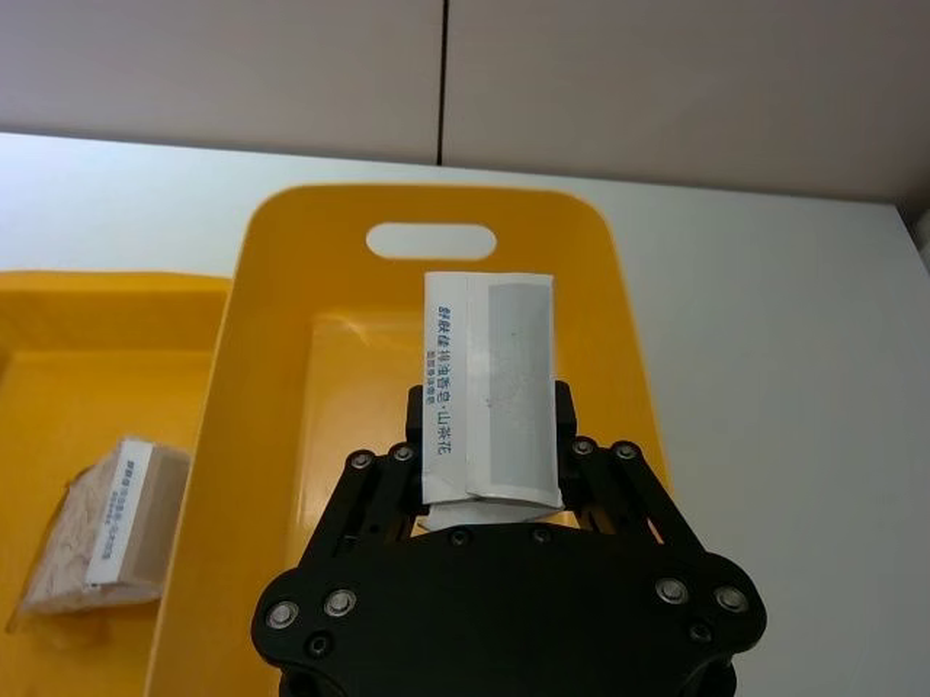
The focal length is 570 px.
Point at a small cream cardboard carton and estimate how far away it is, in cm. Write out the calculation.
Location: (491, 363)
Opposite edges: (492, 273), (492, 501)
Span in the image = 501 - 273 = 228 px
True span ≈ 6.1 cm
Depth = focal length × true span / span in the image = 570 × 6.1 / 228 = 15.2 cm
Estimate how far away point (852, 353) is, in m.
0.442
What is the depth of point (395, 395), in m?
0.382
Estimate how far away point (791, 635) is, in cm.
33.2
